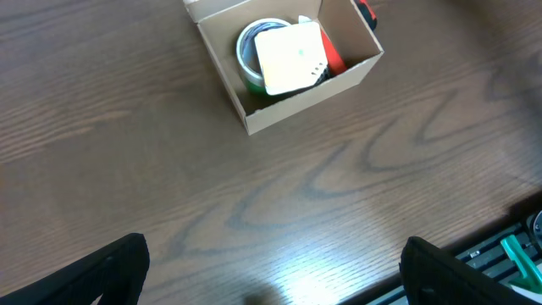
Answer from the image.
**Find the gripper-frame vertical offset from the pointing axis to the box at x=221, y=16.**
7.4 centimetres up

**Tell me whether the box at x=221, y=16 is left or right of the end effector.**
left

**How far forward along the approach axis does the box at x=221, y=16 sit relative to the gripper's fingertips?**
around 31.6 centimetres

